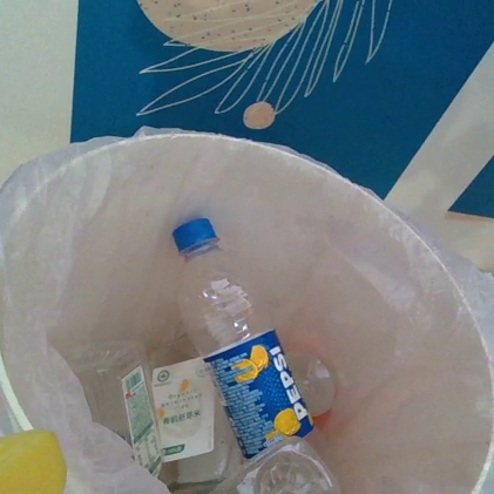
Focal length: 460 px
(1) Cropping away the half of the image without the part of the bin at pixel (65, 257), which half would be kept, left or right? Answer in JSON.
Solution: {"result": "left"}
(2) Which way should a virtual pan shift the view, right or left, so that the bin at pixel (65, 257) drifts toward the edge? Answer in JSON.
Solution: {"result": "right"}
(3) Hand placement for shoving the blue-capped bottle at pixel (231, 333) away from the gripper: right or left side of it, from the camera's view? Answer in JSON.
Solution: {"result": "right"}
